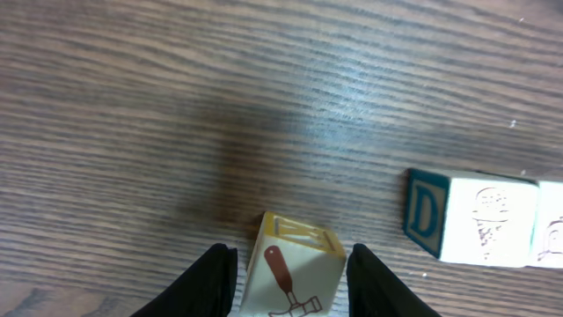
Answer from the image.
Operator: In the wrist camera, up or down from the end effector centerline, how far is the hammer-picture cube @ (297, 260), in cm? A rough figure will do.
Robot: 1 up
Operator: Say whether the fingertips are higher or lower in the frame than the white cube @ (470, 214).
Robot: lower
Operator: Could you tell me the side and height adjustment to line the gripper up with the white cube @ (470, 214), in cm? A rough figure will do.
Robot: 6 to the right; 1 up
